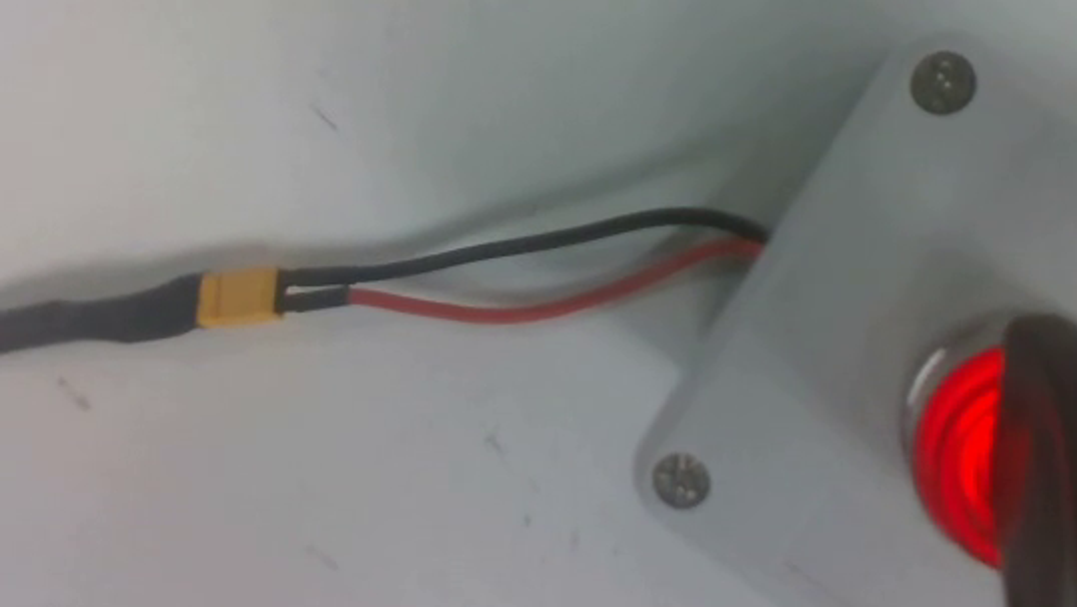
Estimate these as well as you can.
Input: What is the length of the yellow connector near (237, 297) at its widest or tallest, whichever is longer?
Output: Roughly 0.6 in.
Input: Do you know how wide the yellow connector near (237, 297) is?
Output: It measures about 0.4 in.
